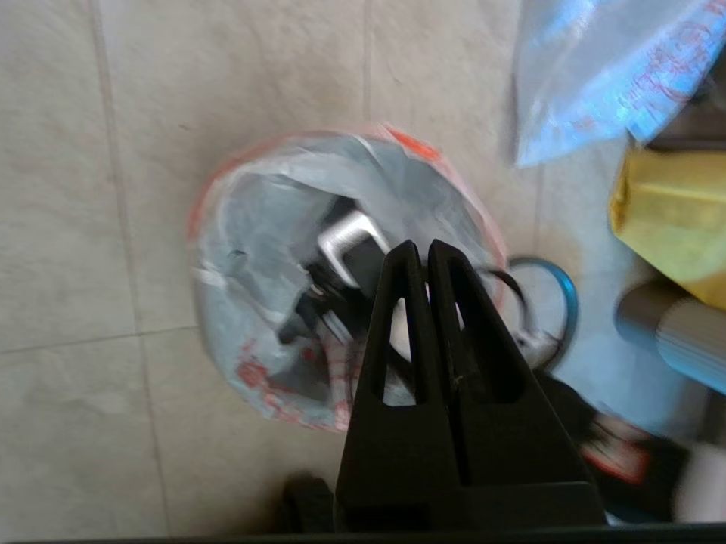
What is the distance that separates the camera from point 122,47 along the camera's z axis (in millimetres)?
566

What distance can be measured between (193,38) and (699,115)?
2.482ft

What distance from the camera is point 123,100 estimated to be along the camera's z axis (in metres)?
0.567

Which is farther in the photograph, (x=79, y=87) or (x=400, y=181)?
(x=79, y=87)

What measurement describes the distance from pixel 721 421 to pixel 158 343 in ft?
3.940

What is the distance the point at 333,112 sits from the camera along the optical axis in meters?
0.640

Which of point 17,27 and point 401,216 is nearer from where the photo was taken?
point 401,216

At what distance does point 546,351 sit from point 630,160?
1.139 feet

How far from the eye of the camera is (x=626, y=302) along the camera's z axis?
86.9 cm

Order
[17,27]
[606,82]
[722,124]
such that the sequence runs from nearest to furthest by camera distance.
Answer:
1. [17,27]
2. [606,82]
3. [722,124]

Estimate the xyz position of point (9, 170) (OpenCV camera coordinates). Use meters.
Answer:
(-0.384, -0.110, 0.547)

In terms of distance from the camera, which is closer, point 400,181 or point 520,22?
point 400,181

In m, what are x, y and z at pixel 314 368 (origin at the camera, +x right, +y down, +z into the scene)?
(-0.044, 0.088, 0.447)

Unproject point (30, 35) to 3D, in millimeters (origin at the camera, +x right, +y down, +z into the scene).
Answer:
(-351, -250, 534)

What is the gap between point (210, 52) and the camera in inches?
22.88

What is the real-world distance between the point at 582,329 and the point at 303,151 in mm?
705

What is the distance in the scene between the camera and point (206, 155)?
606mm

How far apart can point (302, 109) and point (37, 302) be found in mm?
389

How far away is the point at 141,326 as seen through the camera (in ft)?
2.062

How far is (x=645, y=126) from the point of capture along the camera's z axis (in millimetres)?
720

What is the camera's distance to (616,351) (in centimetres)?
93.0

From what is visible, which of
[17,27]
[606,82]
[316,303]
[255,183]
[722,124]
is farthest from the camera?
[722,124]

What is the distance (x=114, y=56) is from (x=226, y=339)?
1.260ft
